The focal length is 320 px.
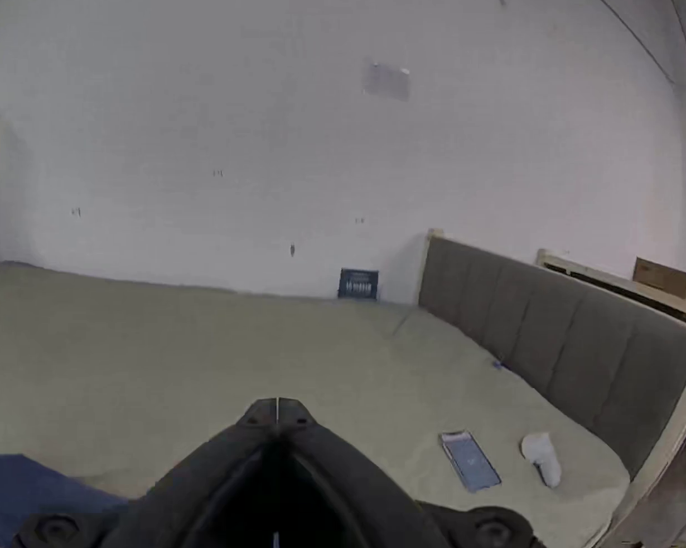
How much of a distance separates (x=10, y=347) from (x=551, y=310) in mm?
1312

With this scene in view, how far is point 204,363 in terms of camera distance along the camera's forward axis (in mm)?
650

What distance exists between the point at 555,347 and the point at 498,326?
0.221 meters

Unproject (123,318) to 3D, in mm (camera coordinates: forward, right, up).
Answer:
(748, -616, -135)

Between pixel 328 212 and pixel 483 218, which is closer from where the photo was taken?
pixel 328 212

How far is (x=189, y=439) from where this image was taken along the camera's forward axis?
0.422 meters

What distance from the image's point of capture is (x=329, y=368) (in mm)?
748

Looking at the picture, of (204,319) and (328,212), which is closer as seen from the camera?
(204,319)

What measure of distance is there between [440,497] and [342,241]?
3.544 ft

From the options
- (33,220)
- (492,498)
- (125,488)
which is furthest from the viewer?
(33,220)

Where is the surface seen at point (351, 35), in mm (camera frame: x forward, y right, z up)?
(1149, 88, 1044)

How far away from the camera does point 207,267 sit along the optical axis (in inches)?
48.26

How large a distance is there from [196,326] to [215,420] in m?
0.411

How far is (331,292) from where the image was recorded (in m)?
1.402

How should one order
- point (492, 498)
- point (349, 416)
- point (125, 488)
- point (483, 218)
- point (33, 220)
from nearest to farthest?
point (125, 488) < point (492, 498) < point (349, 416) < point (33, 220) < point (483, 218)

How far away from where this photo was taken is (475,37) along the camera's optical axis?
4.267 feet

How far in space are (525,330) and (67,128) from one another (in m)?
1.831

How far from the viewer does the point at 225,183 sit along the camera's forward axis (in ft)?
3.834

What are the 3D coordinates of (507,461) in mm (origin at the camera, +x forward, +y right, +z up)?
(488, 325, -345)

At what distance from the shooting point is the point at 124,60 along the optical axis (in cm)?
90.5

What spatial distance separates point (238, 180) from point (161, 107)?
0.460 meters

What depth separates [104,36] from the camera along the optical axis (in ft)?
2.735

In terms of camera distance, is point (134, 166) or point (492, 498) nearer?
point (492, 498)
